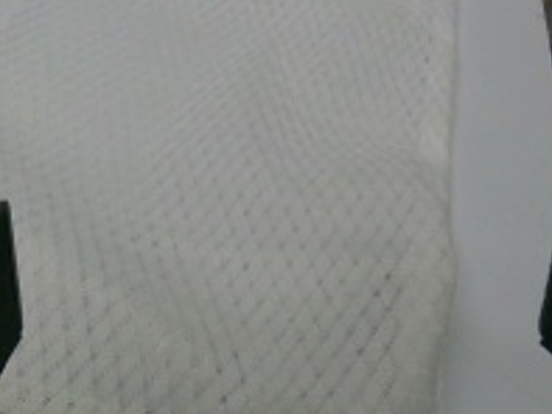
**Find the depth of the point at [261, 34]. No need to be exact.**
about 27cm

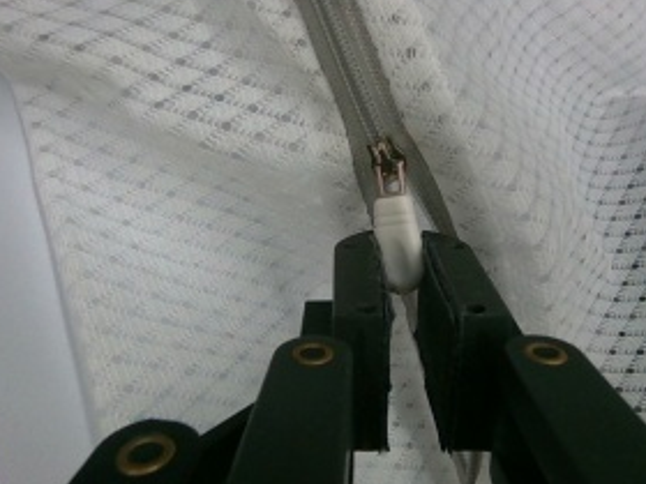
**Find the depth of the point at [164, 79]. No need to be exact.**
about 14cm

